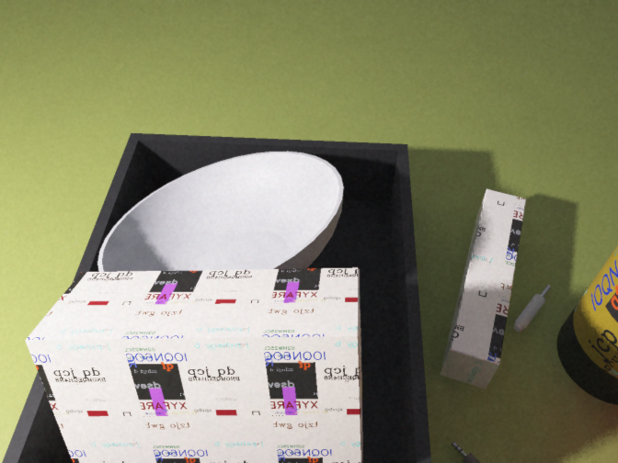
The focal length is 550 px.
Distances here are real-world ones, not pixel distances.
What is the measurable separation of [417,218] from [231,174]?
0.192 m

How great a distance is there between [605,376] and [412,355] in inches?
6.31

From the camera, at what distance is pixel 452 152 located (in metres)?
0.619

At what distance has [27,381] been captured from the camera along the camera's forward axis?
0.459m

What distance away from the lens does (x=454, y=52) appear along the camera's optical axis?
741 millimetres

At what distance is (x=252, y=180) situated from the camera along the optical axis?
0.508m

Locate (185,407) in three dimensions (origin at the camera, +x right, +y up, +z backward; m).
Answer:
(-0.067, -0.096, -0.307)

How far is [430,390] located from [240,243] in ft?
0.654

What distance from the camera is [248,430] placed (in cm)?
31.2

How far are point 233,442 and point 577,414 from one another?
0.924ft

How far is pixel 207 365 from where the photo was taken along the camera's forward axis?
291mm

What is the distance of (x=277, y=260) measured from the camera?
44.1 cm

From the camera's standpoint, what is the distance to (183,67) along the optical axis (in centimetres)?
72.2

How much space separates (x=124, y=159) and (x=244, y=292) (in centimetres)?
25.2

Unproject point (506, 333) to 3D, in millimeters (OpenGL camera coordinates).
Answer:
(173, -90, -475)

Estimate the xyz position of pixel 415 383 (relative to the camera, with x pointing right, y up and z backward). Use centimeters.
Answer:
(7.2, -10.3, -37.1)

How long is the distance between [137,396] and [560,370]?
13.31 inches

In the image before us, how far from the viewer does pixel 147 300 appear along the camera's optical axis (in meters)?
0.316
